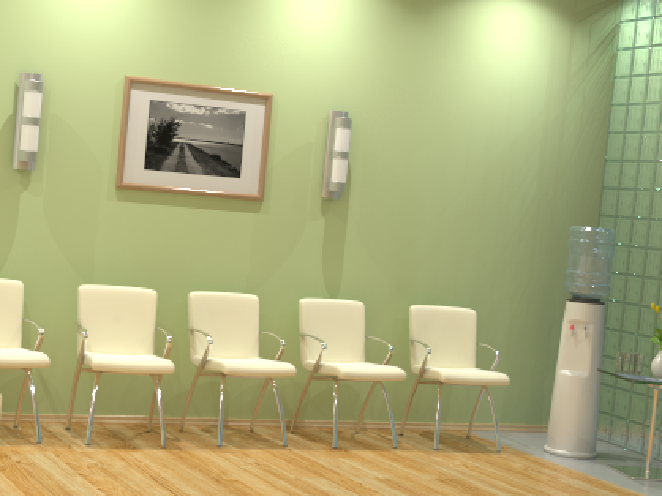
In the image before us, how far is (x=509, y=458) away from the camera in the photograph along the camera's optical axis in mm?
8892

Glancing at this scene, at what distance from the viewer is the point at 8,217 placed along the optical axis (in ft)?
27.6

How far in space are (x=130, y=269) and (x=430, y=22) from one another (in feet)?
8.77

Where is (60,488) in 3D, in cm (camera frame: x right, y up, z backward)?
(-131, -117, -675)

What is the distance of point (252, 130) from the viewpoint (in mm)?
9048

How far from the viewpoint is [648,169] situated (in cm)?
978

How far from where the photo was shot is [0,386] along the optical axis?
8450 millimetres

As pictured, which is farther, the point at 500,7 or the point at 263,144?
the point at 500,7

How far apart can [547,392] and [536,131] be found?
74.1 inches

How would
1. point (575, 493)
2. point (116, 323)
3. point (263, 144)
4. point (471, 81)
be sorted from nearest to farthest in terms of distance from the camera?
point (575, 493) < point (116, 323) < point (263, 144) < point (471, 81)

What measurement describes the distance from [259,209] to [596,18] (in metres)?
2.94

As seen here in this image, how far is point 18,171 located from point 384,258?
2.58 meters

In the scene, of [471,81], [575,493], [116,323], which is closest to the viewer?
[575,493]

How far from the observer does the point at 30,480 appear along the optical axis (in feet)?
22.5

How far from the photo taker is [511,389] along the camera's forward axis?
10.0 meters

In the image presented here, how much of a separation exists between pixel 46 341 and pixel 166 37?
2.04 meters

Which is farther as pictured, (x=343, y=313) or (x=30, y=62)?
(x=343, y=313)

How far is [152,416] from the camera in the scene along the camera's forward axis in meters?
8.56

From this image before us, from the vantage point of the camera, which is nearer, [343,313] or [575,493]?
[575,493]

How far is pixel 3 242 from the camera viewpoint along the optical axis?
331 inches

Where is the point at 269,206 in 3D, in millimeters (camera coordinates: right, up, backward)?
(-404, 272, -9143)

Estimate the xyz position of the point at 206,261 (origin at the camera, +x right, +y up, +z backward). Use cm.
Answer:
(-80, -9, -897)

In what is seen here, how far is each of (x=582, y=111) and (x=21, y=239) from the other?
4163 millimetres
